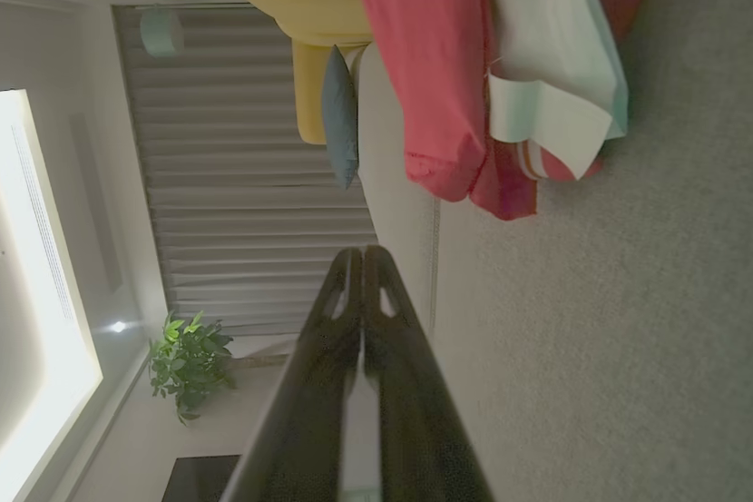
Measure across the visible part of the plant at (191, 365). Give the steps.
True size ≈ 76.5 cm
Opposite edges: (190, 322), (194, 418)
Apparent size = √((194 − 190)² + (418 − 322)²) = 96 px
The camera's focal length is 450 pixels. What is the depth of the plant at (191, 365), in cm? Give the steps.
Distance from the camera = focal length × true size / apparent size = 450 × 76.5 / 96 = 358.6 cm
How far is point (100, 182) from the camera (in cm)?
371.9
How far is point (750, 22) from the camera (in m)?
0.117
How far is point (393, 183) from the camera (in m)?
0.823
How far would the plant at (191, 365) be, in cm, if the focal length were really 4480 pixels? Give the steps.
Distance from the camera = focal length × true size / apparent size = 4480 × 76.5 / 96 = 3570.0 cm
